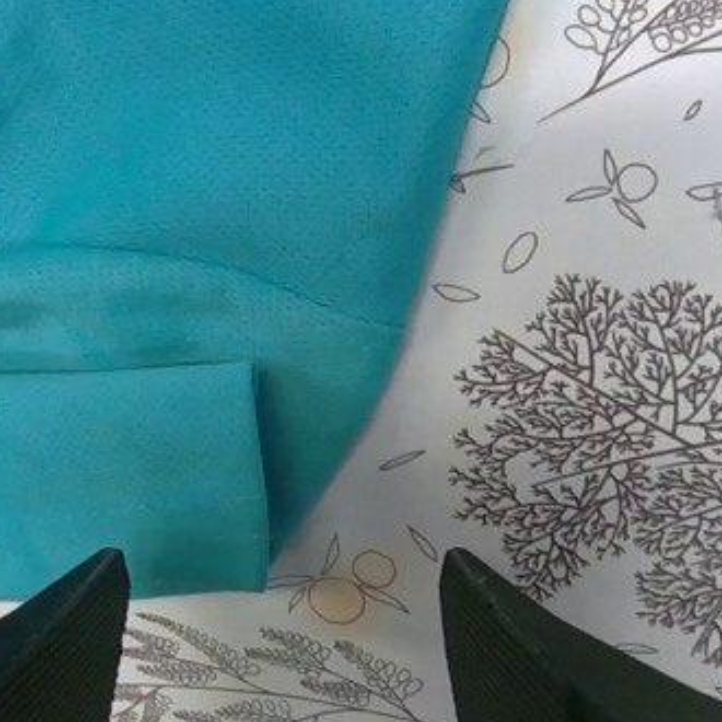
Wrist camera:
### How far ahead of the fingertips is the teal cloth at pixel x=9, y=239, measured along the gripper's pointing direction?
0.052 m

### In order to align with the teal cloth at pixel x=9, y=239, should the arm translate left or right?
left

